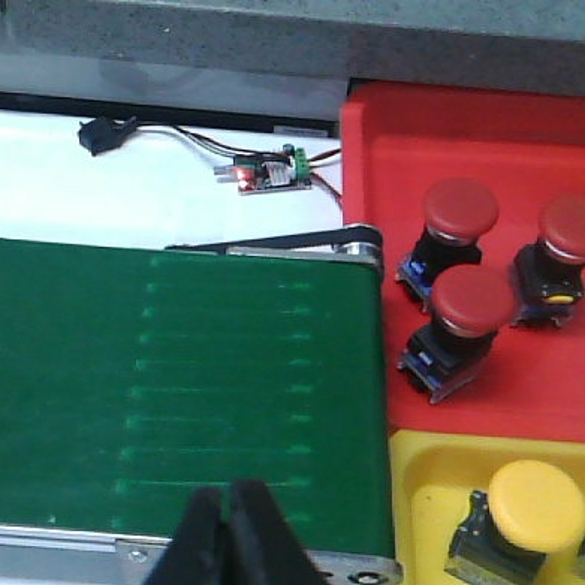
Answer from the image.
Question: A graduated filter darkens the photo progressively toward its bottom edge. Which of the yellow button near (536, 504) or the red button near (460, 205) gets darkened more? Format: JSON
Answer: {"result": "the yellow button"}

Question: Stitching this image onto the right end of a panorama, would the red button near (460, 205) sit nearer the stitch line than the far edge? Format: JSON
Answer: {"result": "no"}

